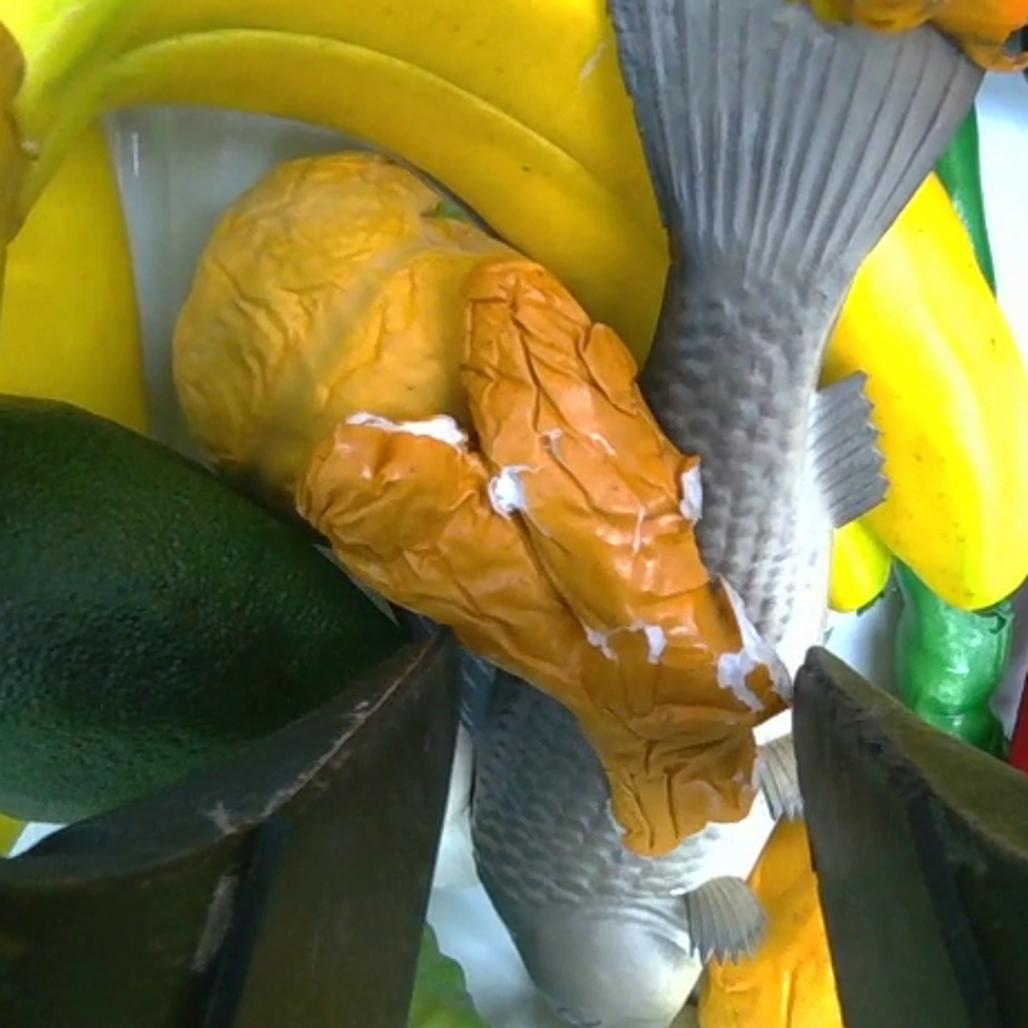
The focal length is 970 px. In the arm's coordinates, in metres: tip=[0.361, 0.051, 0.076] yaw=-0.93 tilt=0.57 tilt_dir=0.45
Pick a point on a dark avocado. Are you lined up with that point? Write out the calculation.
Dark avocado: at (21, 603)
Going straight down, the gripper lands at: (621, 665)
Error right in the picture: about -0.071 m
Error up in the picture: about 0.024 m
Picture right, in the arm's axes = (cos(yaw), sin(yaw)) = (cos(-0.93), sin(-0.93)) = (0.598, -0.802)
Picture up, in the arm's axes = (-sin(yaw), cos(yaw)) = (0.802, 0.598)
Move = error right * picture right + error up * picture up = -0.071 * (0.598, -0.802) + 0.024 * (0.802, 0.598) = (-0.023, 0.071) m
Goal = tip + move = (0.361, 0.051) + (-0.023, 0.071) = (0.338, 0.122) m
Distance to move = sqrt((-0.023)^2 + 0.071^2) = 0.075 m
Lined up (within 0.02 m)? 0.075 >= 0.02, so no
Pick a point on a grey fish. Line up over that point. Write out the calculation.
Grey fish: at (734, 402)
Going straight down, the gripper lands at: (621, 665)
Error right in the picture: about 0.017 m
Error up in the picture: about 0.041 m
Picture right, in the arm's axes = (cos(yaw), sin(yaw)) = (cos(-0.93), sin(-0.93)) = (0.598, -0.802)
Picture up, in the arm's axes = (-sin(yaw), cos(yaw)) = (0.802, 0.598)
Move = error right * picture right + error up * picture up = 0.017 * (0.598, -0.802) + 0.041 * (0.802, 0.598) = (0.043, 0.011) m
Goal = tip + move = (0.361, 0.051) + (0.043, 0.011) = (0.404, 0.062) m
Distance to move = sqrt(0.043^2 + 0.011^2) = 0.044 m
Lined up to begin with (within 0.02 m)? 0.044 >= 0.02, so no
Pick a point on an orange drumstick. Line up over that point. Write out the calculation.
Orange drumstick: at (576, 536)
Going straight down, the gripper lands at: (621, 665)
Error right in the picture: about -0.007 m
Error up in the picture: about 0.026 m
Picture right, in the arm's axes = (cos(yaw), sin(yaw)) = (cos(-0.93), sin(-0.93)) = (0.598, -0.802)
Picture up, in the arm's axes = (-sin(yaw), cos(yaw)) = (0.802, 0.598)
Move = error right * picture right + error up * picture up = -0.007 * (0.598, -0.802) + 0.026 * (0.802, 0.598) = (0.017, 0.021) m
Goal = tip + move = (0.361, 0.051) + (0.017, 0.021) = (0.378, 0.072) m
Distance to move = sqrt(0.017^2 + 0.021^2) = 0.027 m
Lined up to begin with (within 0.02 m)? 0.027 >= 0.02, so no
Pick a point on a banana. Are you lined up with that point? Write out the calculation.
Banana: at (377, 90)
Going straight down, the gripper lands at: (621, 665)
Error right in the picture: about -0.030 m
Error up in the picture: about 0.081 m
Picture right, in the arm's axes = (cos(yaw), sin(yaw)) = (cos(-0.93), sin(-0.93)) = (0.598, -0.802)
Picture up, in the arm's axes = (-sin(yaw), cos(yaw)) = (0.802, 0.598)
Move = error right * picture right + error up * picture up = -0.030 * (0.598, -0.802) + 0.081 * (0.802, 0.598) = (0.047, 0.072) m
Goal = tip + move = (0.361, 0.051) + (0.047, 0.072) = (0.408, 0.123) m
Distance to move = sqrt(0.047^2 + 0.072^2) = 0.086 m
Lined up (within 0.02 m)? 0.086 >= 0.02, so no
